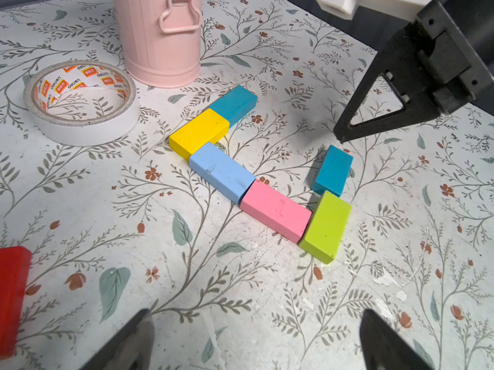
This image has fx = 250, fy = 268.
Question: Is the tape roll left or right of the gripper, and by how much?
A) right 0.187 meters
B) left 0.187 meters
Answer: B) left 0.187 meters

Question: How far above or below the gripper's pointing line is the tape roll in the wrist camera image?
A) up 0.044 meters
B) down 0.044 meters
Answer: A) up 0.044 meters

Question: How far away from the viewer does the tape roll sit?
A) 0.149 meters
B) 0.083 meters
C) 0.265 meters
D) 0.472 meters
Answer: C) 0.265 meters

